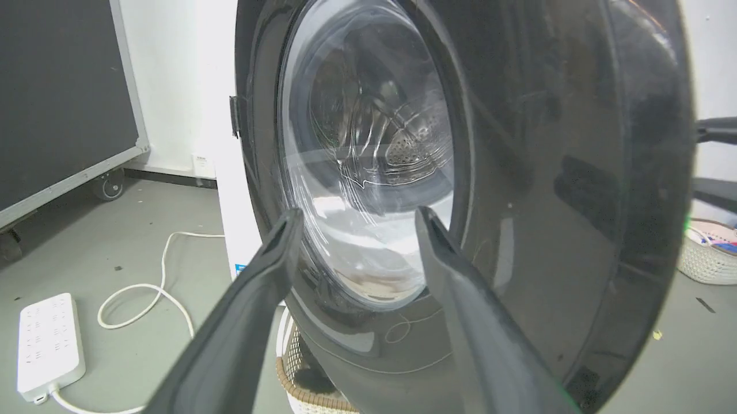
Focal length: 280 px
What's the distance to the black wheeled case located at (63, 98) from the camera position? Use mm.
Roughly 749 mm
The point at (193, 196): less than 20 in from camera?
No
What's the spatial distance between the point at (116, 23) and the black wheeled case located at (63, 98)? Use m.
Roughly 0.31 m
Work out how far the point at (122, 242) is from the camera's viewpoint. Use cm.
Roughly 84 cm
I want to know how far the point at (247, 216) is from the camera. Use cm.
Roughly 54 cm
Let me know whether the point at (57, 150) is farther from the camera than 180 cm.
No
